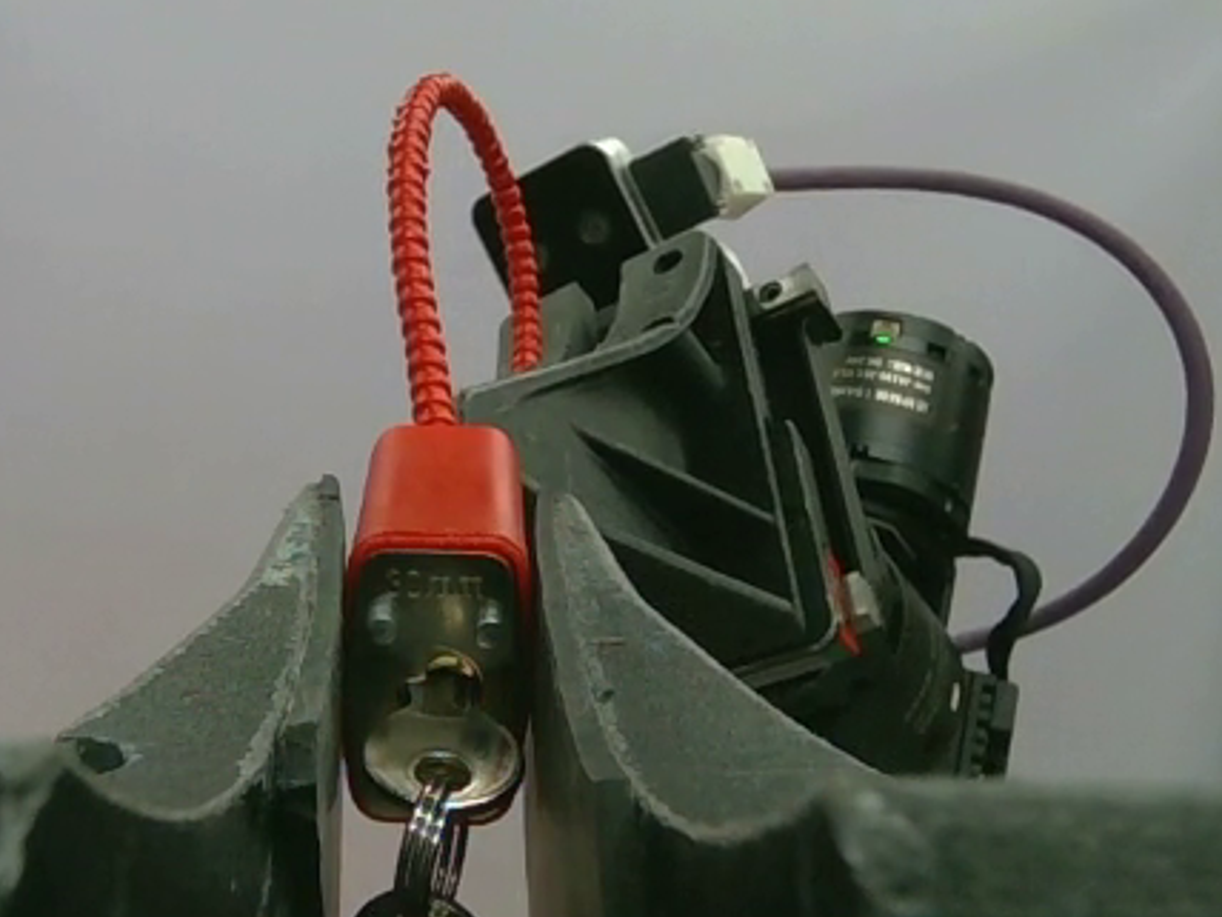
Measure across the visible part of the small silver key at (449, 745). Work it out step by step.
Actual size ≈ 1.3 cm
Endpoints: (400, 706), (510, 793)
Size in the image = √((510 − 400)² + (793 − 706)²) = 140 px
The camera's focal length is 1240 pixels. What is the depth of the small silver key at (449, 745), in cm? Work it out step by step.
Depth = focal length × actual size / size in the image = 1240 × 1.3 / 140 = 11.5 cm
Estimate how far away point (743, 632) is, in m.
0.21
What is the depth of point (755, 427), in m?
0.24
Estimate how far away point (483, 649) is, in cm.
11.6
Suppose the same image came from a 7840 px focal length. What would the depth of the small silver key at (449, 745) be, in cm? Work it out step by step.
Depth = focal length × actual size / size in the image = 7840 × 1.3 / 140 = 72.8 cm
